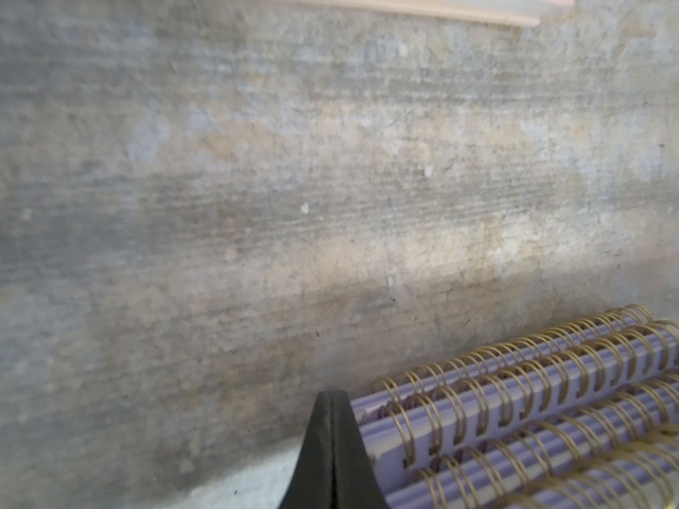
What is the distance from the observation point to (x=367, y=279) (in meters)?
0.099

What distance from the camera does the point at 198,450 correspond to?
3.48 inches

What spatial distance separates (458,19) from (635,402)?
5.44 inches

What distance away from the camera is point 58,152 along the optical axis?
6.8 cm

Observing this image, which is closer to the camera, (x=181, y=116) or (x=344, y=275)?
(x=181, y=116)

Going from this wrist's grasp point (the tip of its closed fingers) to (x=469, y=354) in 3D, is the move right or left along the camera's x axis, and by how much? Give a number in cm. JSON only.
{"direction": "right", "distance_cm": 5.1}

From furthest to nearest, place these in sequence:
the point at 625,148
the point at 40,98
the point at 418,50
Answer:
1. the point at 625,148
2. the point at 418,50
3. the point at 40,98

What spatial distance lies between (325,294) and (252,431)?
4.7 centimetres

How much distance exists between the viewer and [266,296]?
0.089 metres

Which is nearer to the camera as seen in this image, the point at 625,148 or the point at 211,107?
the point at 211,107

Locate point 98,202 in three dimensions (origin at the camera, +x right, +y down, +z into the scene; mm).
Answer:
(-62, -13, 72)

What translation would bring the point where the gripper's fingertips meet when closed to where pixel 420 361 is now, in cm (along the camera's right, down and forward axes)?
(3.2, -1.1, 1.3)

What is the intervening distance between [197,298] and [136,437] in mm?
42

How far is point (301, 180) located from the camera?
0.287ft

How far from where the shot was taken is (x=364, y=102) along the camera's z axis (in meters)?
0.090

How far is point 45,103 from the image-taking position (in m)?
0.066

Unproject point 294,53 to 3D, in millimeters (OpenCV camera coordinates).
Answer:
(-13, -55, 82)

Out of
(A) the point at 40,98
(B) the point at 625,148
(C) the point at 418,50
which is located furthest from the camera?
(B) the point at 625,148

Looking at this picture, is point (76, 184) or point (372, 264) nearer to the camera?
point (76, 184)

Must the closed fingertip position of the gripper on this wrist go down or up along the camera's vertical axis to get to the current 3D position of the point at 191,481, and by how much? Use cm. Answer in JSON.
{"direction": "down", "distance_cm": 1.7}

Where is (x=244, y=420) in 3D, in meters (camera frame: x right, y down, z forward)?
(-0.030, 0.050, 0.092)

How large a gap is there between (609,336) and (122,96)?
0.189m

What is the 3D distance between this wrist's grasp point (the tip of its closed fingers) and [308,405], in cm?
0.9

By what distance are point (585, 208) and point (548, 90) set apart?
0.167 feet

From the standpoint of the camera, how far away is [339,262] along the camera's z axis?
95mm

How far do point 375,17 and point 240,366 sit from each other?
11.0cm

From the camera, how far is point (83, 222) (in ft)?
0.236
